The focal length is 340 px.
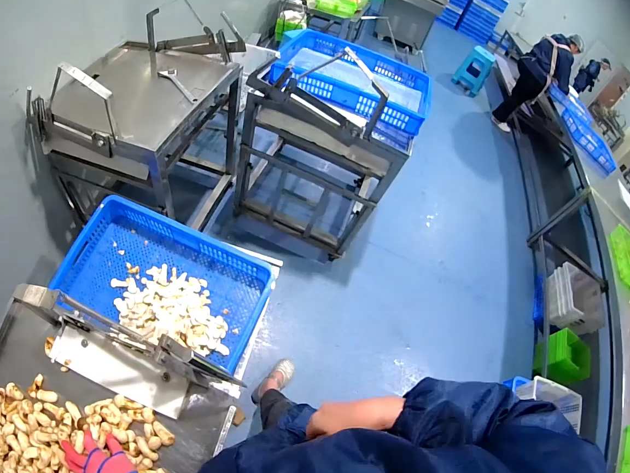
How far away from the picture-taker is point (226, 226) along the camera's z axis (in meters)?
1.53

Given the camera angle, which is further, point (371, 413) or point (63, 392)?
point (63, 392)

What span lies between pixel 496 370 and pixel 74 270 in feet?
6.48

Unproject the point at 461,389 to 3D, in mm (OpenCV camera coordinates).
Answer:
(174, 168, 332)

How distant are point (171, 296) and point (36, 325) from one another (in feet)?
1.25

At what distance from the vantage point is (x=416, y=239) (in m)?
1.90

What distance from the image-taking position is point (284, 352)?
1.36m

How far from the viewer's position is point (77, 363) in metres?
0.51

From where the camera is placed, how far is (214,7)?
5.559 ft

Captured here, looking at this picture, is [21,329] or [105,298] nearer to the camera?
[21,329]

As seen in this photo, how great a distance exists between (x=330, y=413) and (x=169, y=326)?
0.53 metres

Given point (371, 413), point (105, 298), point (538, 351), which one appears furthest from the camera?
point (538, 351)

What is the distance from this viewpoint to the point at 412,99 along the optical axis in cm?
130.3

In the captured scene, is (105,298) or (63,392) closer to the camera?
(63,392)

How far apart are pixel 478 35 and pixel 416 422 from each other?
865.9 centimetres

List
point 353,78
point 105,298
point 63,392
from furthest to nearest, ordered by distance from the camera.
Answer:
point 353,78 > point 105,298 > point 63,392

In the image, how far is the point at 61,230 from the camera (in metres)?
1.13

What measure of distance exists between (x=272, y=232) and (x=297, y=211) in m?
0.20

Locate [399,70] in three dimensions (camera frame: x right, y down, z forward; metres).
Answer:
(0.383, -0.742, 1.334)

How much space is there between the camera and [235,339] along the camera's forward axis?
0.85m

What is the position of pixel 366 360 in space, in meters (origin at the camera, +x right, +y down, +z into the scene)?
(0.241, 0.548, 1.433)

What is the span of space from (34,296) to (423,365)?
1.55 m

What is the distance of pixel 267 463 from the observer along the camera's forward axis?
24.2 cm
